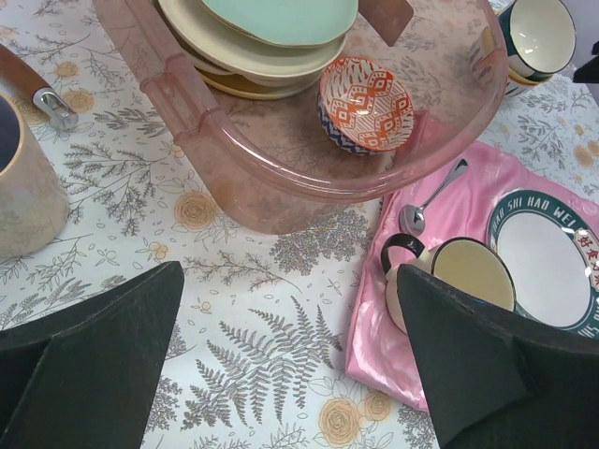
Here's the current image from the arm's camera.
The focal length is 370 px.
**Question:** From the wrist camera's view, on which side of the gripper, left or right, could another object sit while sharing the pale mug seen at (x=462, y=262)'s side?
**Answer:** Right.

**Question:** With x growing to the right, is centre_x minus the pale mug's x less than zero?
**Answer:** Yes.

